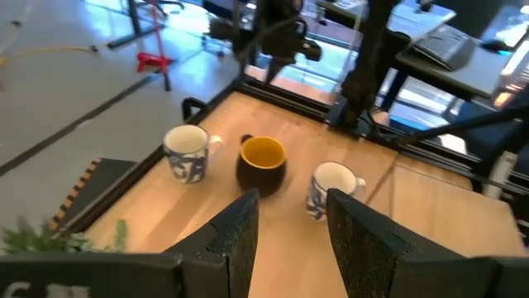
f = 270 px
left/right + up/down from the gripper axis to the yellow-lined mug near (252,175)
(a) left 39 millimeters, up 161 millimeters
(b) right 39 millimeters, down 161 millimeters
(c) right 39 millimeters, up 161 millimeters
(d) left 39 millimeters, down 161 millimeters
d
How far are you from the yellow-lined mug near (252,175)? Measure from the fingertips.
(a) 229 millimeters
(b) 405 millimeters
b
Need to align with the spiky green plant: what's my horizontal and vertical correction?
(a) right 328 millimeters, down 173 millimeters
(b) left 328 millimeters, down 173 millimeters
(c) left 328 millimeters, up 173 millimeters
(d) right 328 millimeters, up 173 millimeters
b
